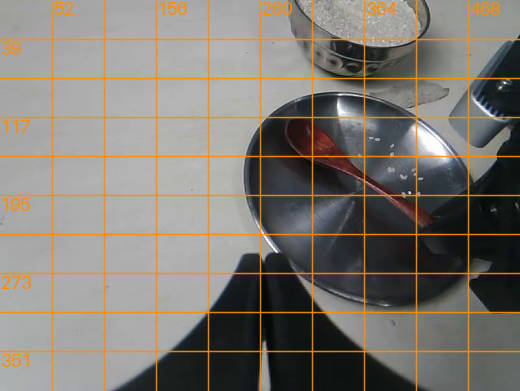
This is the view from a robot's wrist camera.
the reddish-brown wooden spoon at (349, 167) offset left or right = 3.1 inches right.
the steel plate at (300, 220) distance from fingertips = 8.2 inches.
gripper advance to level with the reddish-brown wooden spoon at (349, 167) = 9.2 inches.
